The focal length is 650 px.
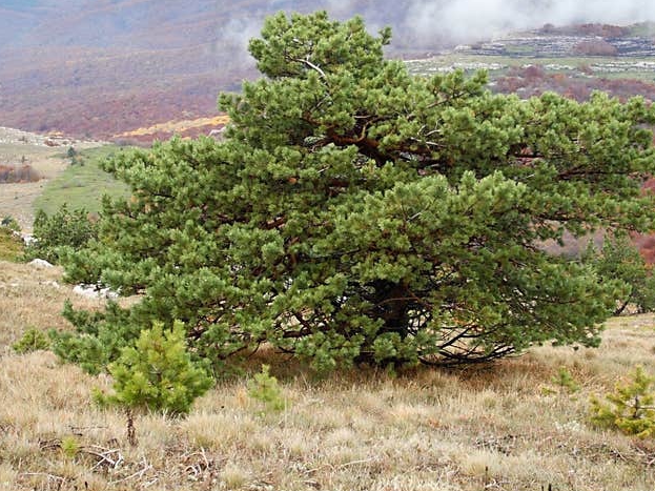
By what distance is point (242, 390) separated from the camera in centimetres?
903

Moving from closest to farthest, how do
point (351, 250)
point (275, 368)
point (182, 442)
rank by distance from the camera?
point (182, 442), point (351, 250), point (275, 368)

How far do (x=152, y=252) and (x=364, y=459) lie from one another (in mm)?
6340

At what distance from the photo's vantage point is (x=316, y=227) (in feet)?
35.0

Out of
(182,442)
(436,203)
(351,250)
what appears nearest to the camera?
(182,442)

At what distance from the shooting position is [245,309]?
10.1m

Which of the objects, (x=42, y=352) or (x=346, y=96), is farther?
(x=42, y=352)

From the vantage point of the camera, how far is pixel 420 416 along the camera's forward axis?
813 centimetres

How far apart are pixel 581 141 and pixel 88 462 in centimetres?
836

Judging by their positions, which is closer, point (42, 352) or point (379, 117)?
point (379, 117)

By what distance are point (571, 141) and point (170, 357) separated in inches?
280

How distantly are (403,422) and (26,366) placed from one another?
7.13 m

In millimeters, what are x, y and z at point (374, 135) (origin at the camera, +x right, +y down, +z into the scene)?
(796, -1853, 10815)

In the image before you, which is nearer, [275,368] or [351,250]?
[351,250]

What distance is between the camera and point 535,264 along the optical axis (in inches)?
434

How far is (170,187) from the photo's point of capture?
1109cm

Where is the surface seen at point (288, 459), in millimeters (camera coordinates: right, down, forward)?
(-343, 1933, 5997)

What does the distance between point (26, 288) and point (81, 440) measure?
73.4 ft

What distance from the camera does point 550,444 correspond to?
6973 millimetres

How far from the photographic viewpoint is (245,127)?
38.5 ft

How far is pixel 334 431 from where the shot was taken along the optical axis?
23.2 ft

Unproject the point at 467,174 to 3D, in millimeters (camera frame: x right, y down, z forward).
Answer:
(1988, -1017, 9096)

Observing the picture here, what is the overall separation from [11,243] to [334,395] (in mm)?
38184
